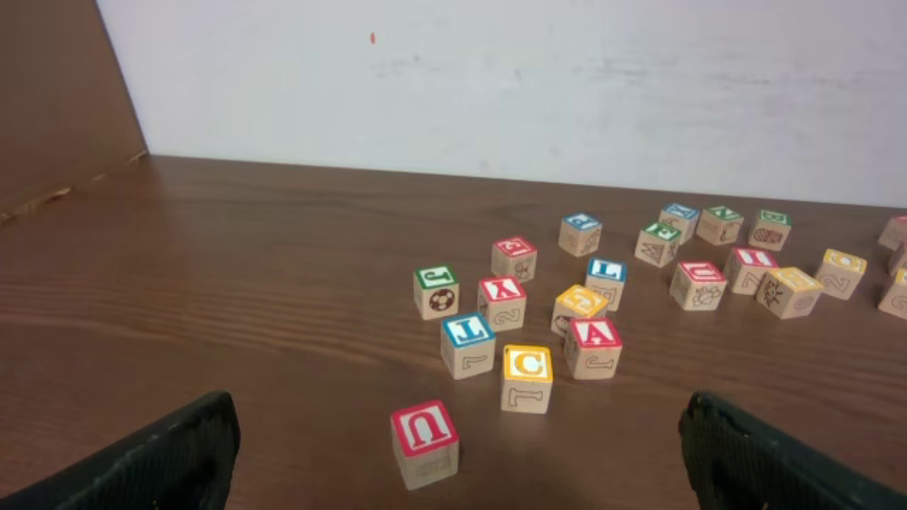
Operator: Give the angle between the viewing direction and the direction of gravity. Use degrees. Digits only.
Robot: 58
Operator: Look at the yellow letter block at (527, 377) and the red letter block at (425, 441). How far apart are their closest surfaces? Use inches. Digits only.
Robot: 1.7
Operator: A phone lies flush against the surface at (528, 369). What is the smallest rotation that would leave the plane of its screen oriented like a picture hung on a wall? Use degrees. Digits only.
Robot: 87
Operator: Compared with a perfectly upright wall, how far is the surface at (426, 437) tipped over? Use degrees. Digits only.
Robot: 89
